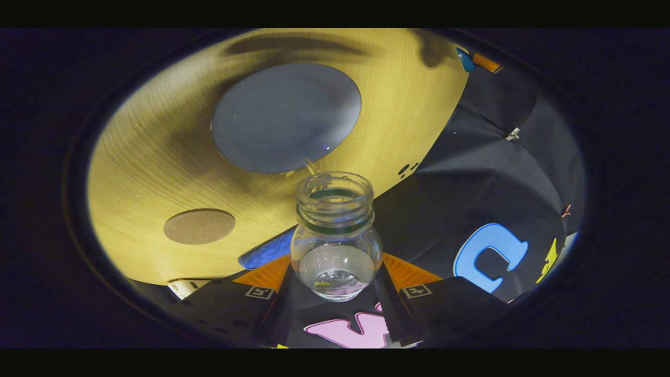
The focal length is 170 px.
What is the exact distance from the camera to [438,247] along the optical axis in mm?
413

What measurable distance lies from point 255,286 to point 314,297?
0.390 metres

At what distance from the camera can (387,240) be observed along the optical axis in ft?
1.530

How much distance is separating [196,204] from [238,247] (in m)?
0.182

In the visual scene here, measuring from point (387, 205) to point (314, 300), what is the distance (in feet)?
1.339

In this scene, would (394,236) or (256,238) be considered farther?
(394,236)

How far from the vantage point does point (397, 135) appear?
273 mm

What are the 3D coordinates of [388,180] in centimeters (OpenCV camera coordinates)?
(15.8, -4.0, 48.2)

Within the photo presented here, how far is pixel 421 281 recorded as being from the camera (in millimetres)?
81

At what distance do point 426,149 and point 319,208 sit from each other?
1.569 ft

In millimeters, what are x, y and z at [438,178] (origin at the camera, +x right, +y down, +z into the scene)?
(341, -53, 479)

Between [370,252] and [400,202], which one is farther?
[400,202]

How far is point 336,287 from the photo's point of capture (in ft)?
0.327

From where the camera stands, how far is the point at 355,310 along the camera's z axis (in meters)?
0.318

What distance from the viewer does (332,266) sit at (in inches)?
3.80

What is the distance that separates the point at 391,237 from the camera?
1.550ft
